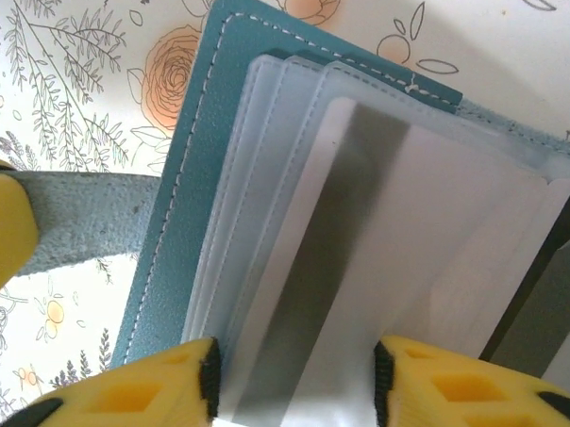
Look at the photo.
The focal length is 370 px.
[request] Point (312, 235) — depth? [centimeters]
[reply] 7.8 centimeters
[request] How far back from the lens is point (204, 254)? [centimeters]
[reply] 8.2 centimeters
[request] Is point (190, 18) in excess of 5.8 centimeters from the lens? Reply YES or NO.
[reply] YES
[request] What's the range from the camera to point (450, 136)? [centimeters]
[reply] 7.2 centimeters
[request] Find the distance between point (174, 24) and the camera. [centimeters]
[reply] 14.1 centimeters
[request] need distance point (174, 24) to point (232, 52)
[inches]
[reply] 3.4 inches
